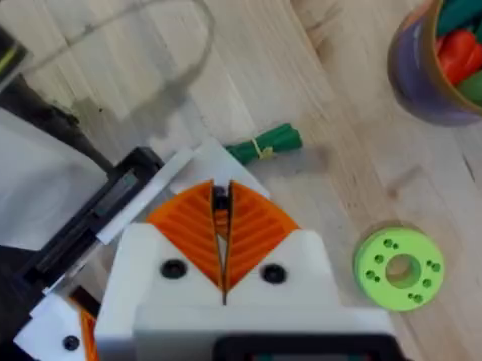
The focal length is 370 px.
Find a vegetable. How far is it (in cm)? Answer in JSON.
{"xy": [463, 55], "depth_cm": 32.3}
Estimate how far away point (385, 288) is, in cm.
38.7
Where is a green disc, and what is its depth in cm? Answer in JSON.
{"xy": [401, 291], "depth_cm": 38.7}
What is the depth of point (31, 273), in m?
0.204
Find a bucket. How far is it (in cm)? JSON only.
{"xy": [429, 98], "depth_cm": 32.9}
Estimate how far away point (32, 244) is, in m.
0.188
